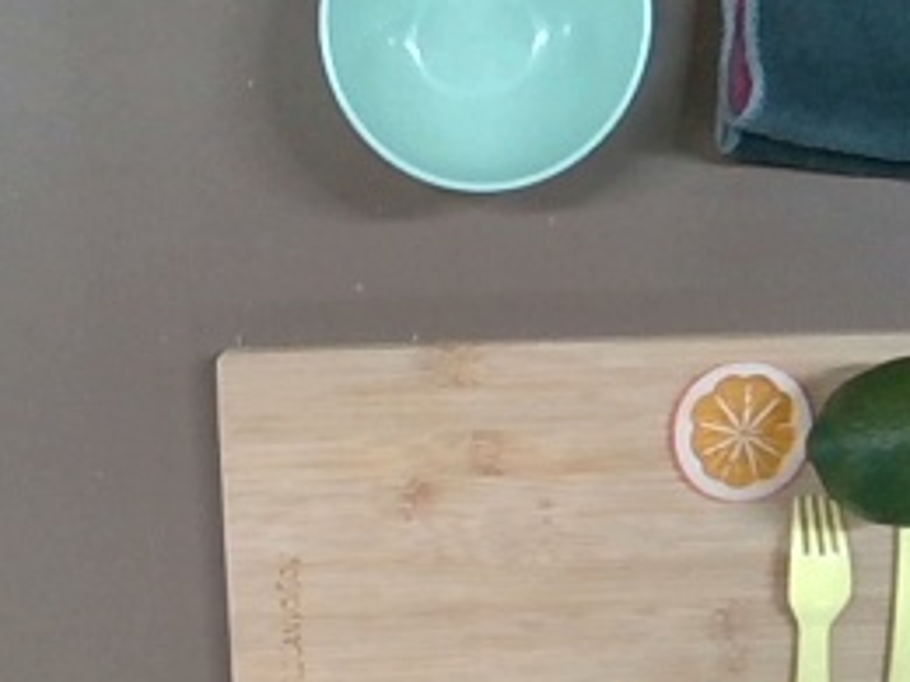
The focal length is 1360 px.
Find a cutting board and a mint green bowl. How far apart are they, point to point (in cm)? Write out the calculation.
Cutting board: at (519, 645), depth ≈ 57.6 cm
Mint green bowl: at (488, 15), depth ≈ 52.5 cm
Offset across the image ≈ 25.1 cm
Depth offset = 57.6 - 52.5 = 5.1 cm
Straight-line distance = sqrt(offset across the image^2 + depth offset^2) = sqrt(25.1^2 + 5.1^2) = 25.6 cm
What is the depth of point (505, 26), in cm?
52.6
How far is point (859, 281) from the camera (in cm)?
55.6
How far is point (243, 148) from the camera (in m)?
0.550
